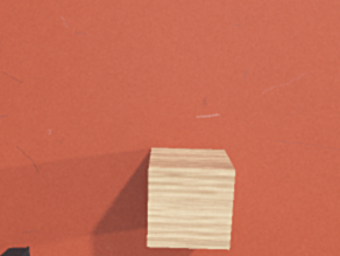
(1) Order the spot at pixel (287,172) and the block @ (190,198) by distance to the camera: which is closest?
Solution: The block @ (190,198).
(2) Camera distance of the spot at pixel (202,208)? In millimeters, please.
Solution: Approx. 156 mm.
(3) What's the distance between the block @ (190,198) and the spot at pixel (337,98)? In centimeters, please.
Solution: Approx. 7.4 cm.
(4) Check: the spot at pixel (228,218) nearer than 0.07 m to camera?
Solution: No.
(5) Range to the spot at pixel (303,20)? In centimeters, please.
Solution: Approx. 17.4 cm.
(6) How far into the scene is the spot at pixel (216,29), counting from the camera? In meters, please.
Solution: Approx. 0.174 m.
